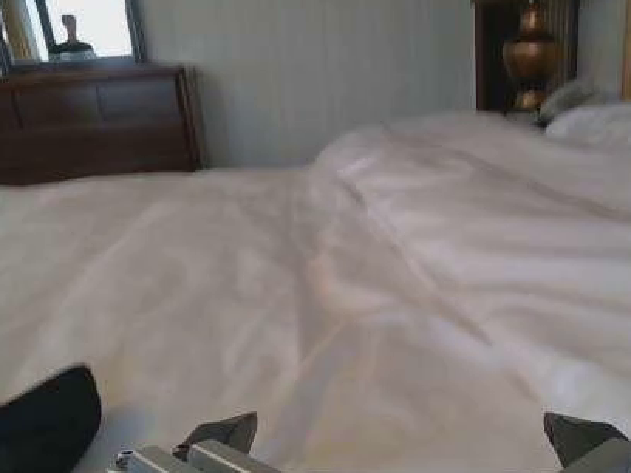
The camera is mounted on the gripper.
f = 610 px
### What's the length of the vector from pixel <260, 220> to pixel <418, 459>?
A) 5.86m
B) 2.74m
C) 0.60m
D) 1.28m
C) 0.60m

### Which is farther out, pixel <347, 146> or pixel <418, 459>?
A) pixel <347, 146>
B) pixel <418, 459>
A) pixel <347, 146>

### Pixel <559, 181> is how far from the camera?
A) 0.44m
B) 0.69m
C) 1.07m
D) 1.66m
B) 0.69m

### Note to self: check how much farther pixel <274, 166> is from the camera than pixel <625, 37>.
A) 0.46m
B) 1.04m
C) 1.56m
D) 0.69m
C) 1.56m

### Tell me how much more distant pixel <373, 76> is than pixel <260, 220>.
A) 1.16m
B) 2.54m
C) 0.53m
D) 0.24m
B) 2.54m

